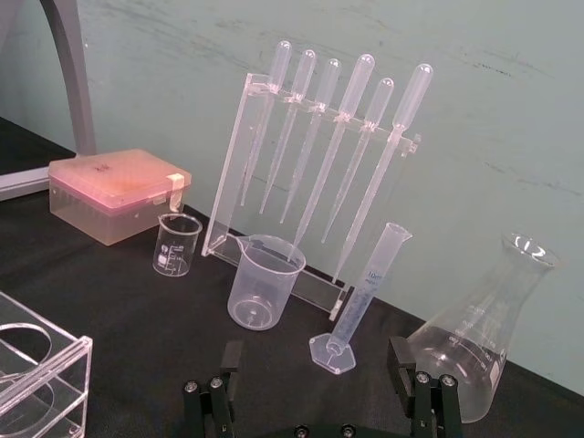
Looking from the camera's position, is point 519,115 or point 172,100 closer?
point 519,115

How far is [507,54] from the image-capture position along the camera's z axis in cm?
50.3

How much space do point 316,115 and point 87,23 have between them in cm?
67.3

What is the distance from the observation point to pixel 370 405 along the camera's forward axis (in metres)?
0.282

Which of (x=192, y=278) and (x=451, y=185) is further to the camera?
(x=451, y=185)

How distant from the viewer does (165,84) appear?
707 mm

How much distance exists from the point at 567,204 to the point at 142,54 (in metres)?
0.792

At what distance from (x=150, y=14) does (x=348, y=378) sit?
2.350 ft

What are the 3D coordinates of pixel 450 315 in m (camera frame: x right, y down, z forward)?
(0.127, 0.075, 0.294)

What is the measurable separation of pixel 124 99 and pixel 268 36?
34.9 cm

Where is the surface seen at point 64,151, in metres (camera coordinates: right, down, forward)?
(-0.316, -0.100, 0.487)

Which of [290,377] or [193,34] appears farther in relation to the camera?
[193,34]

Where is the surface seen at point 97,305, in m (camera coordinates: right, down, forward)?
(-0.157, 0.064, 0.282)

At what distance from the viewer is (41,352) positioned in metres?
0.233

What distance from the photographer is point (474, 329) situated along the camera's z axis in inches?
10.74

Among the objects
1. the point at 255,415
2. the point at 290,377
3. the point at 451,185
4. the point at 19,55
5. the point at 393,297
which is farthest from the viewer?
the point at 19,55

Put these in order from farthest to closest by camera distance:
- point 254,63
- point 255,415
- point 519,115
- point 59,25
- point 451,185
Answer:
1. point 254,63
2. point 451,185
3. point 519,115
4. point 59,25
5. point 255,415

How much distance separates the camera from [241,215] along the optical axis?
0.743m

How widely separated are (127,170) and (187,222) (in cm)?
9.6

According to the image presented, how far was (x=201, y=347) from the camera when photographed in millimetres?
280

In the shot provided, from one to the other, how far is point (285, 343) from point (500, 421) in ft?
0.670

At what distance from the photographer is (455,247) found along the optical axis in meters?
0.617

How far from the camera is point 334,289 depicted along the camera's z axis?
0.392 meters
